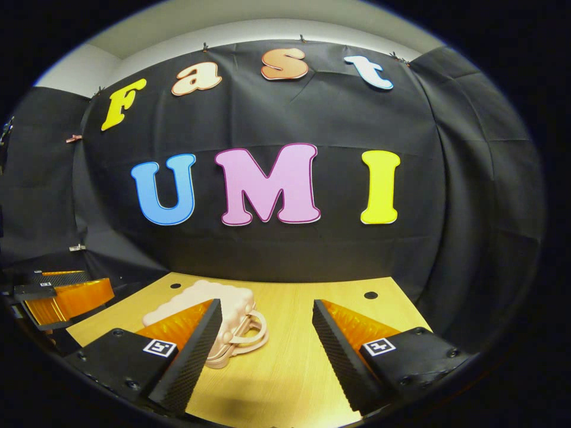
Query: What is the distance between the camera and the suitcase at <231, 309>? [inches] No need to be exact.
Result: It's about 16 in away.
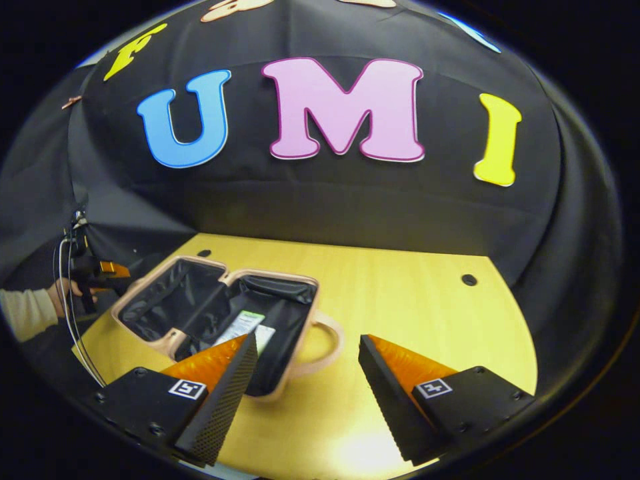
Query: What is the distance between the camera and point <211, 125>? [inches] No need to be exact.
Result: It's about 16 in away.
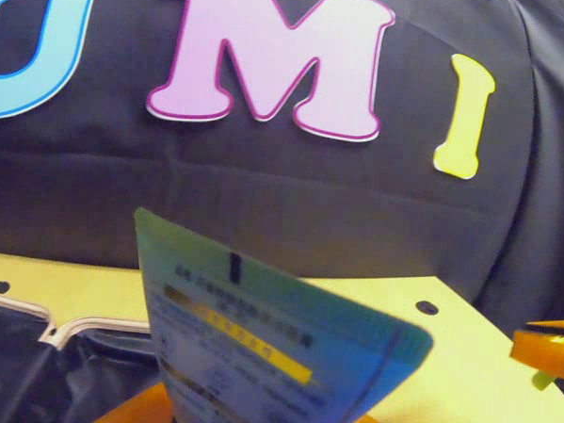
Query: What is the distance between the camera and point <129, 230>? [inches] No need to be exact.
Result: It's about 19 in away.
